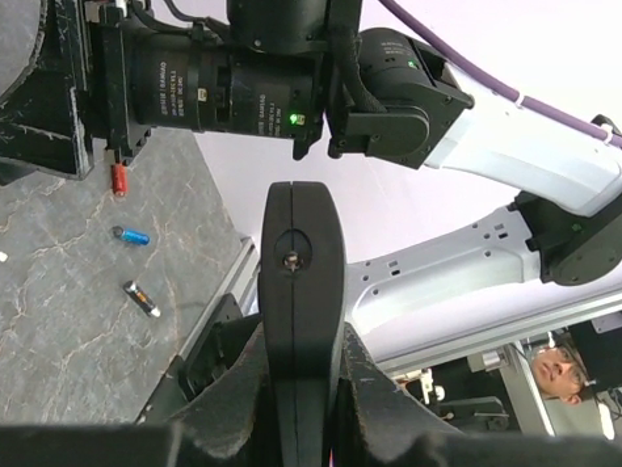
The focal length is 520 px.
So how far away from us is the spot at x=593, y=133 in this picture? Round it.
16 in.
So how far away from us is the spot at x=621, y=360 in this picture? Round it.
37 in.
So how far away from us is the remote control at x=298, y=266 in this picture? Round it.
3 in.
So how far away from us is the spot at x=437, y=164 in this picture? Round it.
14 in.
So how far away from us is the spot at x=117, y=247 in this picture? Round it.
17 in.
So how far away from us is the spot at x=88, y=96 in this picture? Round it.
11 in.
